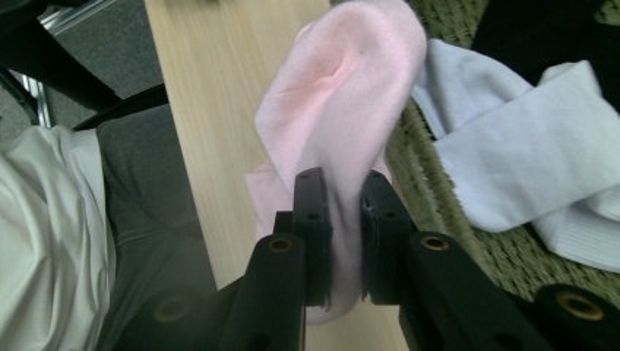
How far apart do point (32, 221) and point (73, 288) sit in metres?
0.081

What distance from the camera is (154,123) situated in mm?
418

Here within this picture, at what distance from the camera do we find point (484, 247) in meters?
0.243

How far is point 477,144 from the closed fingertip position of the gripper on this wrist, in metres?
0.169

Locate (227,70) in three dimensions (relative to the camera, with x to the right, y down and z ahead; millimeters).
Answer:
(-82, -107, 321)

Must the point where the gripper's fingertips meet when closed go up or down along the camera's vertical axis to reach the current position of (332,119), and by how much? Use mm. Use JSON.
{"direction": "up", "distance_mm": 28}

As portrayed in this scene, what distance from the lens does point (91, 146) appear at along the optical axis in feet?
1.338

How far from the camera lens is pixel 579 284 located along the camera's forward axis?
0.227 meters

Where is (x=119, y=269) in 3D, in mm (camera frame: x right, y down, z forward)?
(-229, 113, 381)

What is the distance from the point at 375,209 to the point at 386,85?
3.6cm

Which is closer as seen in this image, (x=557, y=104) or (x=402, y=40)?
(x=402, y=40)

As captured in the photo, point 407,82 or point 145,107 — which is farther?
point 145,107

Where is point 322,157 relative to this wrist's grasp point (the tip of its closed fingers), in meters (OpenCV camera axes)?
(-0.004, -0.015, 0.004)

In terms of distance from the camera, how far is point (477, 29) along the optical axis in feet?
0.877

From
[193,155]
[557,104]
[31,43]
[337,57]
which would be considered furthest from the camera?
[31,43]

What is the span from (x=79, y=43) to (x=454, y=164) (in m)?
1.539

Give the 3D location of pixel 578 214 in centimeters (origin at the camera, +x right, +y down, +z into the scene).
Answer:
(19.1, 2.7, 22.3)

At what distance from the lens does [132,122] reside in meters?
0.426

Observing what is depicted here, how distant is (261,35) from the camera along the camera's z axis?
318 millimetres

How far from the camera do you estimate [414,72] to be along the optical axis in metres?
0.090

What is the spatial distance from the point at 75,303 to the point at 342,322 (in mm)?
286

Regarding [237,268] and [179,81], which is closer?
[237,268]

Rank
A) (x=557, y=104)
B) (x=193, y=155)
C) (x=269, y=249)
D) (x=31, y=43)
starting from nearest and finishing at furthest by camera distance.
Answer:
(x=269, y=249) < (x=557, y=104) < (x=193, y=155) < (x=31, y=43)

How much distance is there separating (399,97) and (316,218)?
0.138 feet

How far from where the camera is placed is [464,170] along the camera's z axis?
235 mm

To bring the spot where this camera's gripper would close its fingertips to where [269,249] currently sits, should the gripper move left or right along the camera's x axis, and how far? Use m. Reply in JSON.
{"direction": "left", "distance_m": 0.018}

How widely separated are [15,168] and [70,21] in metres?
1.295
